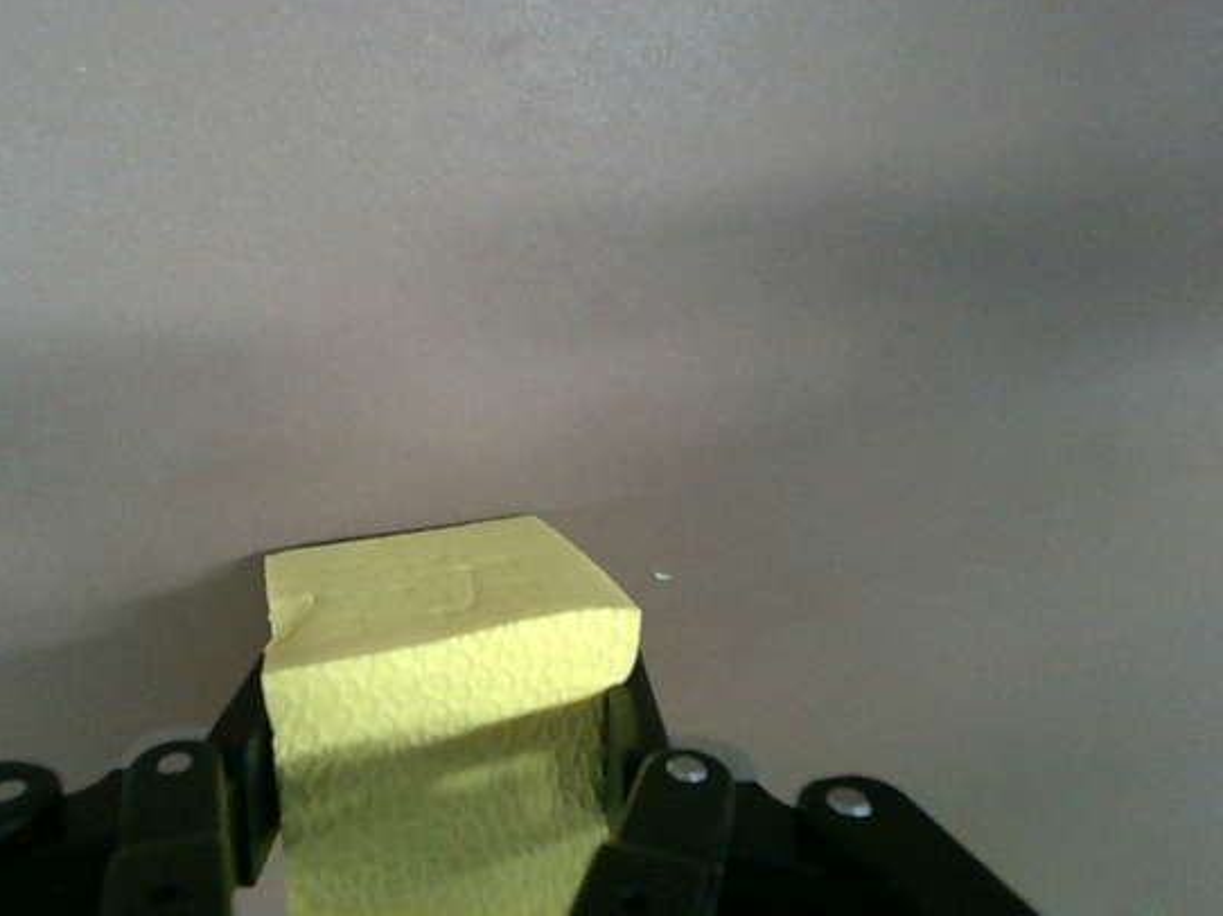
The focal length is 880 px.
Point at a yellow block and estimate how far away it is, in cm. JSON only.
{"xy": [443, 662], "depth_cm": 12.9}
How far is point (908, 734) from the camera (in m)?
0.23
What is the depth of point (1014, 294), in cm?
21.0
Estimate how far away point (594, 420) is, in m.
0.20
